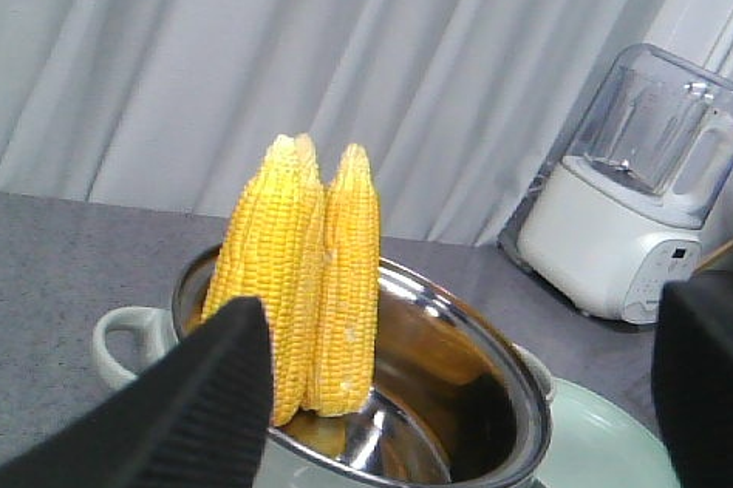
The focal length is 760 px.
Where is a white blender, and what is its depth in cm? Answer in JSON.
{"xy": [614, 220], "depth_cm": 99.9}
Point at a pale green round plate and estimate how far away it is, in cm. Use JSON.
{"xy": [608, 477], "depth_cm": 68.8}
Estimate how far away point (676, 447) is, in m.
0.109
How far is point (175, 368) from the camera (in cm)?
9.1
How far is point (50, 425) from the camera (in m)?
0.484
